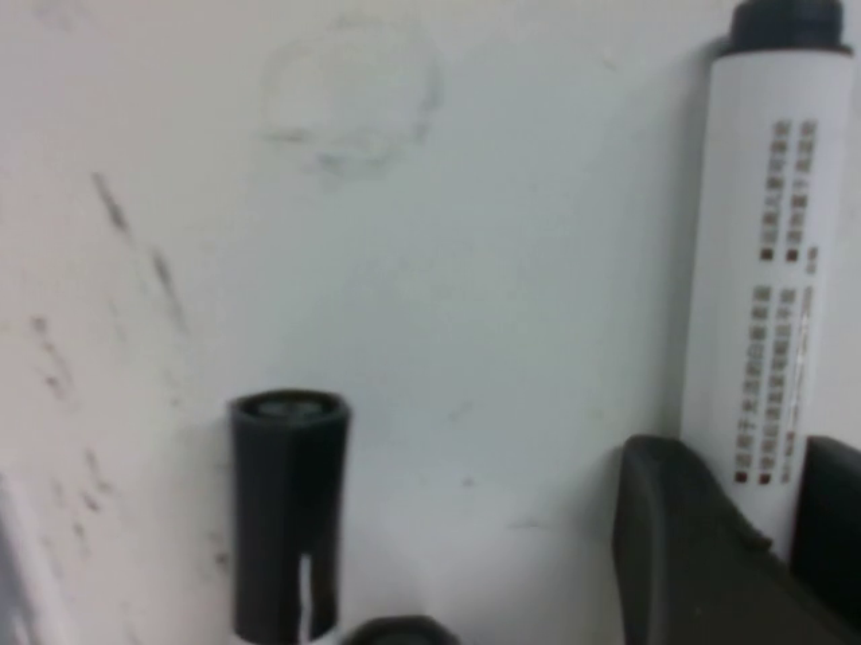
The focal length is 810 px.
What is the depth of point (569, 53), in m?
0.104
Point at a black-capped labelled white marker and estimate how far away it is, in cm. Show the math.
Location: (288, 433)
Opposite edges: (236, 517), (339, 517)
Size in the image = 339 − 236 = 103 px
True size ≈ 1.3 cm
Distance = focal length × true size / size in the image = 810 × 1.3 / 103 = 10.2 cm
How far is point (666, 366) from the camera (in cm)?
11.4
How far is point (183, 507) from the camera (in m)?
0.114
